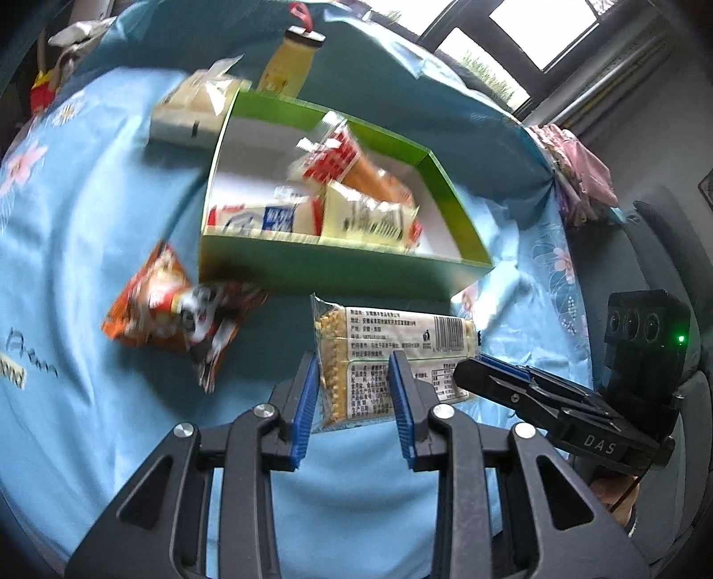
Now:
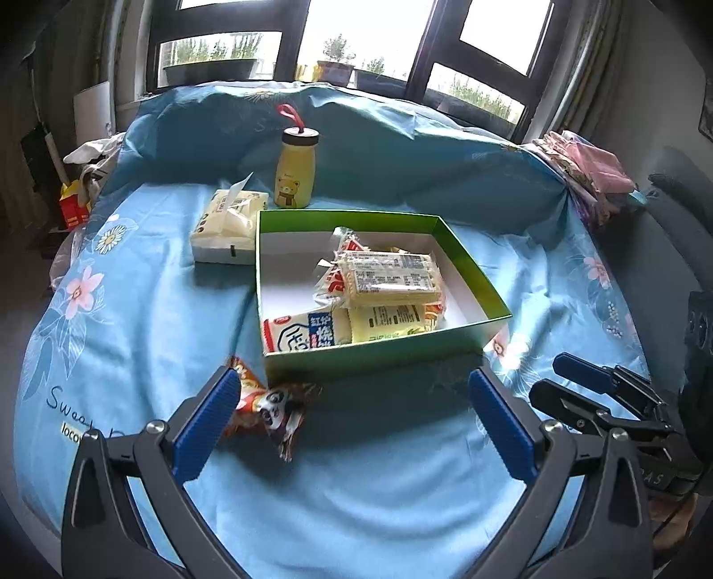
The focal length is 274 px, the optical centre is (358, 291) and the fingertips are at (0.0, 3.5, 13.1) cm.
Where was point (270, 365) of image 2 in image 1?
[207, 250]
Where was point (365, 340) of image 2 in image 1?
[332, 242]
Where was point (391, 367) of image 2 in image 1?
[351, 290]
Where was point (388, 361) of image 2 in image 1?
[351, 284]
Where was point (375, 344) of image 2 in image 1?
[342, 251]
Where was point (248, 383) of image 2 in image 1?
[174, 274]
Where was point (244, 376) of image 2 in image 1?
[171, 265]
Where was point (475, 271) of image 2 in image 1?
[458, 212]
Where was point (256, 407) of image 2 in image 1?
[176, 305]
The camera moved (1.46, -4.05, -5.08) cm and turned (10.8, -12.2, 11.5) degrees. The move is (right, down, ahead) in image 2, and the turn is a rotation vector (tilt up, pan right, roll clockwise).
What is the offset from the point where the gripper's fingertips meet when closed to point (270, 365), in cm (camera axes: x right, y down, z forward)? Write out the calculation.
In image 1: (207, 250)
Lens distortion: too large to triangulate
Depth by eye ≈ 20.4 cm
Right of the camera ≈ -7.0 cm
Down from the camera ≈ 5.9 cm
From the fingertips = (right, down, depth) - fingertips = (-7.0, 5.9, 20.4) - (0.0, 3.5, 13.1) = (-7.0, 2.4, 7.3) cm
Between the fingers? no
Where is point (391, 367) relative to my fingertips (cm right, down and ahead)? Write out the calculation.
In image 1: (351, 290)
Lens distortion: too large to triangulate
Depth by eye ≈ 27.3 cm
Right of the camera ≈ 3.4 cm
Down from the camera ≈ 7.8 cm
From the fingertips = (right, down, depth) - fingertips = (3.4, 7.8, 27.3) - (0.0, 3.5, 13.1) = (3.4, 4.3, 14.2) cm
Between the fingers? no
